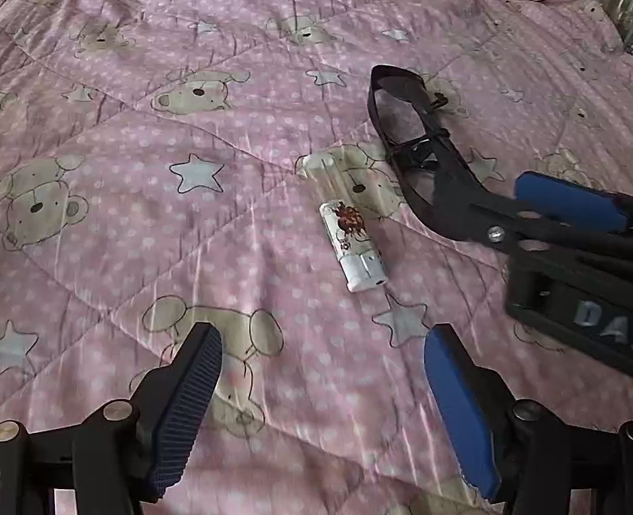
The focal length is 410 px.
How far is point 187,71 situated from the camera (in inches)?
10.23

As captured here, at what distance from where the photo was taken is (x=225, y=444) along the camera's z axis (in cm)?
14.1

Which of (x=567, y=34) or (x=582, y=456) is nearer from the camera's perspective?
(x=582, y=456)

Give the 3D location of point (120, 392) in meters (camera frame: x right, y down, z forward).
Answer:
(-0.078, 0.055, 0.143)

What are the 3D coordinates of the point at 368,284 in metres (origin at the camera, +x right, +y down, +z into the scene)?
(0.023, 0.012, 0.185)

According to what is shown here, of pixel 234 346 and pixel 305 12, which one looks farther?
pixel 305 12

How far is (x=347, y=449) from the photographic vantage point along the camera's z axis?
147 mm

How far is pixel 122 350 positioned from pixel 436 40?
1.231ft

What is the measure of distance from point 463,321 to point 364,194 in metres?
0.086

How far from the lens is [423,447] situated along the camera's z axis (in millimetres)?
151

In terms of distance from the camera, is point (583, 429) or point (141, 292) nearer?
point (583, 429)

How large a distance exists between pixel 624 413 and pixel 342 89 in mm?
277

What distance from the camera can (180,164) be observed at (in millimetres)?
210

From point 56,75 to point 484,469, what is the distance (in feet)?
1.110

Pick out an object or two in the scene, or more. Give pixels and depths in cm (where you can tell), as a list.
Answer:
- small white tube (345, 230): 19.4 cm
- glasses (404, 130)

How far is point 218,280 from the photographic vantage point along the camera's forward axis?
7.05 inches

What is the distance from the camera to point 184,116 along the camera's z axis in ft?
0.762

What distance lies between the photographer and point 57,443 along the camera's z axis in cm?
6.8
